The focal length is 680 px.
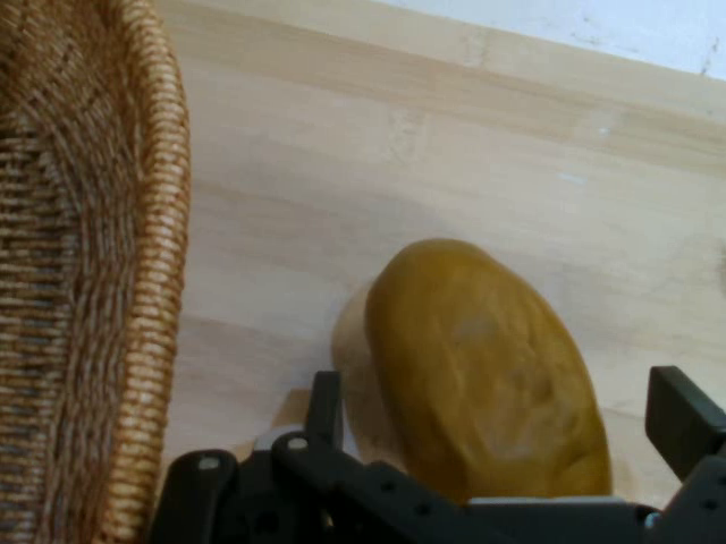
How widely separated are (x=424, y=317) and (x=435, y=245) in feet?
0.09

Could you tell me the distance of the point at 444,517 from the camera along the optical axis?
0.331 ft

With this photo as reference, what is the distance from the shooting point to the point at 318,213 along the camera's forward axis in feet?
0.81

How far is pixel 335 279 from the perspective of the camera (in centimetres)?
24.0

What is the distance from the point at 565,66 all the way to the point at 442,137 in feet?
0.20

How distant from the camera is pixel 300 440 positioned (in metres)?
0.13

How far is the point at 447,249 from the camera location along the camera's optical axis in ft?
0.64

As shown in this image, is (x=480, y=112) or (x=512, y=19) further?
(x=512, y=19)

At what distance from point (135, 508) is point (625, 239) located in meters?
0.19

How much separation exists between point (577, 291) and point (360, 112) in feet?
0.35

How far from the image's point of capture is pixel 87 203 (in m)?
0.23

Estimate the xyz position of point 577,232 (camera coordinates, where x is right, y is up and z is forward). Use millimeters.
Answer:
(79, 14, 254)

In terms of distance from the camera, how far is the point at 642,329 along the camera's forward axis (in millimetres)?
243

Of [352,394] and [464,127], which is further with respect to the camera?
[464,127]

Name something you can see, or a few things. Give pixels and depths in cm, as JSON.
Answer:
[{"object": "yellow-brown potato", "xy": [481, 364], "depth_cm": 17.5}]

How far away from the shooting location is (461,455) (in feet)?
0.55

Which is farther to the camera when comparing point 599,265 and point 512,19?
point 512,19

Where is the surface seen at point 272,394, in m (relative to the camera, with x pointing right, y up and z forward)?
(-0.030, -0.040, 0.225)
